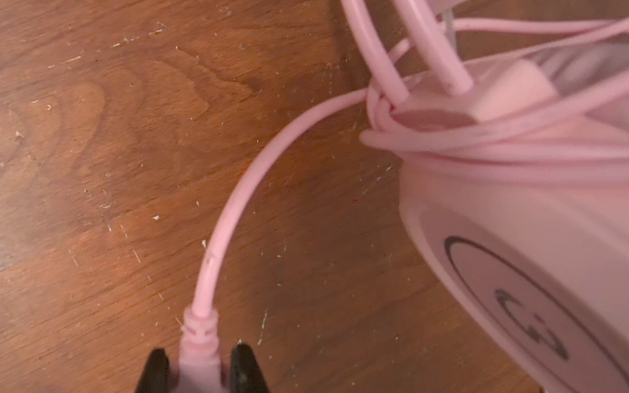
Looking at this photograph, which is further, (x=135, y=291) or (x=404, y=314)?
(x=404, y=314)

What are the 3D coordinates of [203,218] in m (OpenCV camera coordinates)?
(-0.056, 0.011, 0.196)

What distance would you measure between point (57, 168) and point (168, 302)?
82 millimetres

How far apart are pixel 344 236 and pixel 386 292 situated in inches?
1.81

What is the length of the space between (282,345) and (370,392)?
0.230 ft

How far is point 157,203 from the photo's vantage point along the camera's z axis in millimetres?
182

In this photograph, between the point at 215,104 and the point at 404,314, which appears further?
the point at 404,314

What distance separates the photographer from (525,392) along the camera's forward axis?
34.9 cm

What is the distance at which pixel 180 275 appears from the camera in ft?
0.643

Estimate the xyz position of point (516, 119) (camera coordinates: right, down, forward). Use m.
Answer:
(0.038, -0.015, 0.094)

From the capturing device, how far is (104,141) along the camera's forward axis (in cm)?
16.2

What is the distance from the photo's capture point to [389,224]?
256 mm

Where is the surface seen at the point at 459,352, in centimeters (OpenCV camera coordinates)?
(8.5, 9.0, 30.8)

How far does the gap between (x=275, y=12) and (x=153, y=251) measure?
12.5cm

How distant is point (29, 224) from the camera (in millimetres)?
154

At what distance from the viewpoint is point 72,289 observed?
6.69 inches

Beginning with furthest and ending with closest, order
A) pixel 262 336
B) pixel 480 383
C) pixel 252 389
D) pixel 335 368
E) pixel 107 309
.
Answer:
pixel 480 383, pixel 335 368, pixel 262 336, pixel 107 309, pixel 252 389

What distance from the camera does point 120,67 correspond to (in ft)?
0.523

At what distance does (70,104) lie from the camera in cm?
15.2

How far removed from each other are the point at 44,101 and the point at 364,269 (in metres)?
0.190

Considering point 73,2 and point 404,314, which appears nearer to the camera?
point 73,2

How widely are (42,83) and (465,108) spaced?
6.05 inches

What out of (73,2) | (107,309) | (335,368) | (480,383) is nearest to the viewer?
(73,2)
